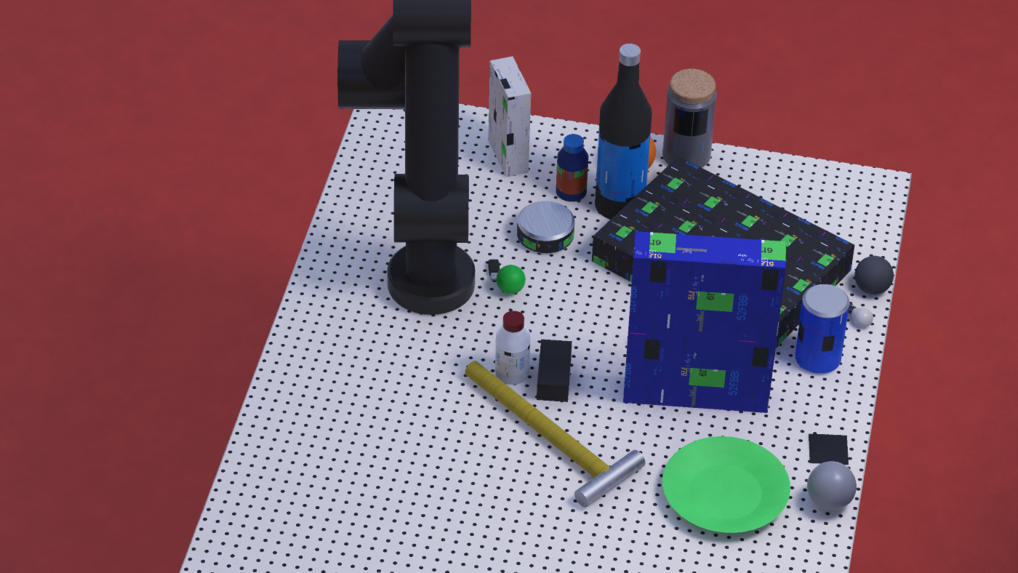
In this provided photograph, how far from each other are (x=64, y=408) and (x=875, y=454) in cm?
138.5

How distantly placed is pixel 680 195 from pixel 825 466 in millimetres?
568

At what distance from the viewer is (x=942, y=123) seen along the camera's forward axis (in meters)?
5.423

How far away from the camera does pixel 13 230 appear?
5.159 meters

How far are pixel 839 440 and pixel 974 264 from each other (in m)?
1.297

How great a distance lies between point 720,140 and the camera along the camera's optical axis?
537.4 cm

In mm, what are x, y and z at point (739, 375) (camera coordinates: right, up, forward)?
(319, -123, 3924)

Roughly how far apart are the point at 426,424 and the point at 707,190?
0.595 metres

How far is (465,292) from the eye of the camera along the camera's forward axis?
4095 millimetres

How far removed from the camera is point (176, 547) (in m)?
4.638

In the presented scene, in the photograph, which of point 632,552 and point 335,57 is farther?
point 335,57

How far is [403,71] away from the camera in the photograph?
3.966m

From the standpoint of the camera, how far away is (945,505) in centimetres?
473.8

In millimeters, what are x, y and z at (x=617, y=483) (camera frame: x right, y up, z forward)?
(148, -269, 3860)

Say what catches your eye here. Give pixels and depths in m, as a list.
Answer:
- hammer [560,438]: 3.900 m
- can [545,227]: 4.182 m

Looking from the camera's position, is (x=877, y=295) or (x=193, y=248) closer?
(x=877, y=295)

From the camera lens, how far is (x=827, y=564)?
3.781 metres

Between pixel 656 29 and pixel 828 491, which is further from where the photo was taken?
pixel 656 29
